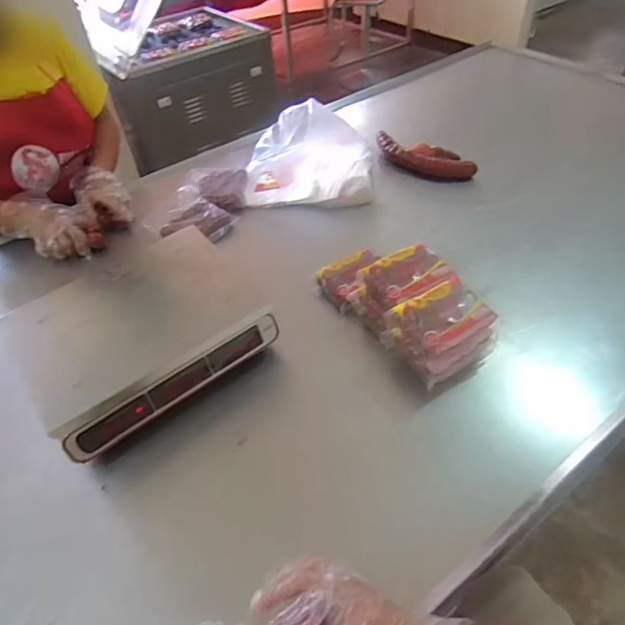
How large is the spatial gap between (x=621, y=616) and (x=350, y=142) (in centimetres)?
130.5

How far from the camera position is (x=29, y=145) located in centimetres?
101.1

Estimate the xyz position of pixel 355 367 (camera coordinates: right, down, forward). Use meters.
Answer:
(0.071, 0.089, 0.790)

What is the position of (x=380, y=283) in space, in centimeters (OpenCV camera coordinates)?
(10.7, -4.5, 76.2)

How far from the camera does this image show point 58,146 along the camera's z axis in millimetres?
1052

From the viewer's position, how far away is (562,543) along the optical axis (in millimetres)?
1286

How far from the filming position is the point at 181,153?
196.4 centimetres

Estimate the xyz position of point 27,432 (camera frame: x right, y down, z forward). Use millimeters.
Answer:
(-430, 181, 728)

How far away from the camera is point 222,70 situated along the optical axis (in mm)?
1886

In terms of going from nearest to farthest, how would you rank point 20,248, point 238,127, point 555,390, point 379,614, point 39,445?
1. point 379,614
2. point 39,445
3. point 555,390
4. point 20,248
5. point 238,127

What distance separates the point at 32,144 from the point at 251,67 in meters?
1.16

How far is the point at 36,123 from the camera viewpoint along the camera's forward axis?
1.01 meters

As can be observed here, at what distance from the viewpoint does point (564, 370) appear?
82.8cm

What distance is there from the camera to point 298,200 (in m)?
1.05

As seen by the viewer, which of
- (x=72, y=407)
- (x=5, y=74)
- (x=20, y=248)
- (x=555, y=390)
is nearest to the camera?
(x=72, y=407)

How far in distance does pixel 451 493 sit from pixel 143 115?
68.79 inches

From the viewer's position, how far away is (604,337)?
802 millimetres

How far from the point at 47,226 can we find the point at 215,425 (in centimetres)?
55.3

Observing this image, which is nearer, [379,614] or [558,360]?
[379,614]

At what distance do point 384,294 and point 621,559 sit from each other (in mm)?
1048

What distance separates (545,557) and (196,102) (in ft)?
6.35

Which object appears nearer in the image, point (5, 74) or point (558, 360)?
point (558, 360)
